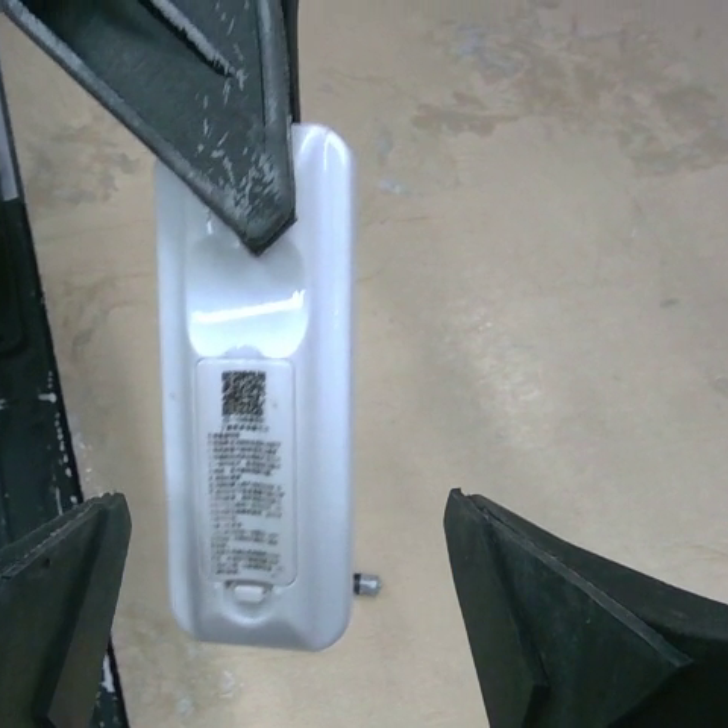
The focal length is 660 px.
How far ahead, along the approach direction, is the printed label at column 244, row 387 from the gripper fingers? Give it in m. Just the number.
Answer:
0.020
